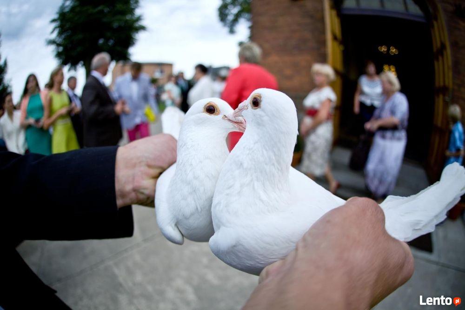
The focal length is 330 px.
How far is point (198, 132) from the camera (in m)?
1.98
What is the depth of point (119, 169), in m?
2.51
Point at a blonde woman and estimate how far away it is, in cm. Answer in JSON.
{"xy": [319, 125], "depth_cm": 424.8}
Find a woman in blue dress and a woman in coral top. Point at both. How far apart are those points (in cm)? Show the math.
Woman in blue dress: pixel (387, 138), depth ≈ 385.4 cm
Woman in coral top: pixel (246, 81), depth ≈ 257.0 cm
Difference across the image ≈ 176.0 cm
Depth difference = 385.4 − 257.0 = 128.4 cm
Total distance = √(difference across the image² + depth difference²) = √(176.0² + 128.4²) = 217.9 cm
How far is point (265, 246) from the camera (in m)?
1.76
